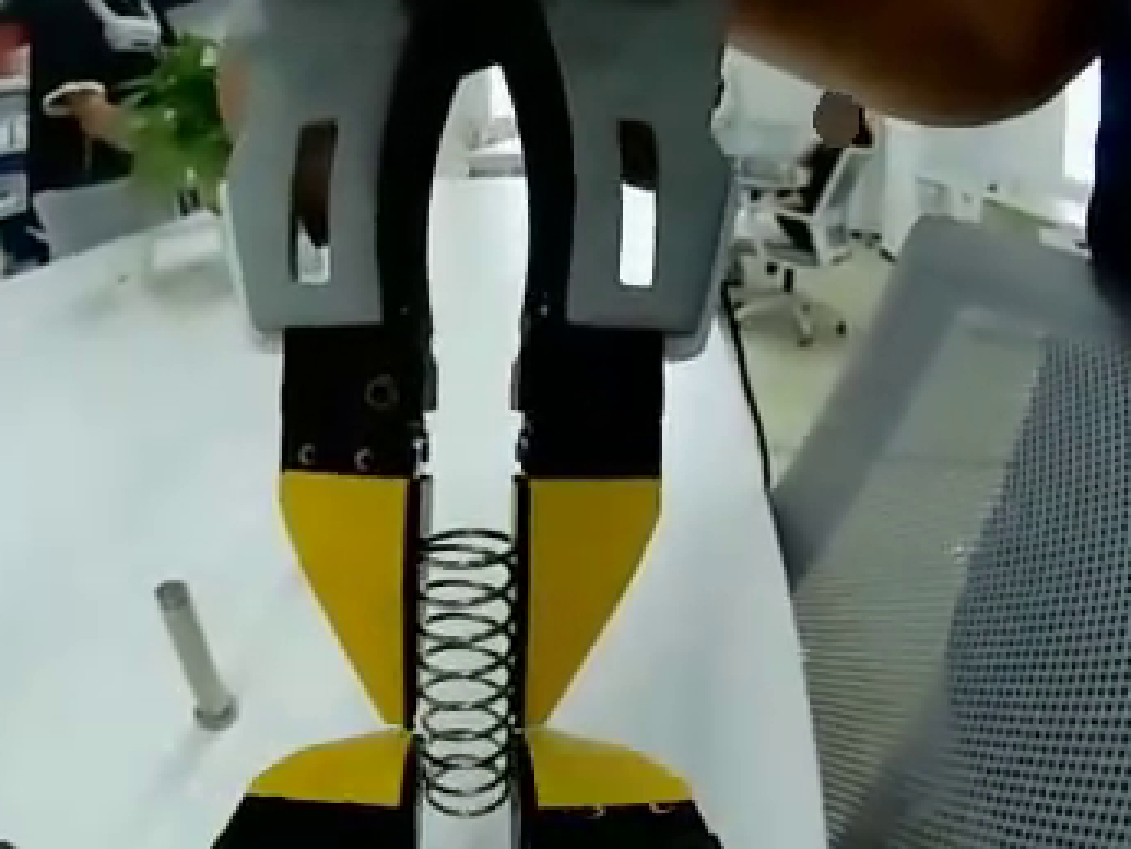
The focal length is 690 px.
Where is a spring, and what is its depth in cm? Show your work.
Location: (463, 670)
Endpoints: (419, 672), (511, 674)
Span in the image = sqrt((511 - 419)^2 + (674 - 672)^2) = 92 px
Actual span: about 1.5 cm
Depth = focal length * actual span / span in the image = 690 * 1.5 / 92 = 11.2 cm
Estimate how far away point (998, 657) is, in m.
0.174
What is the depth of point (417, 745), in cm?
10.2
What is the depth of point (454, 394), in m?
0.470
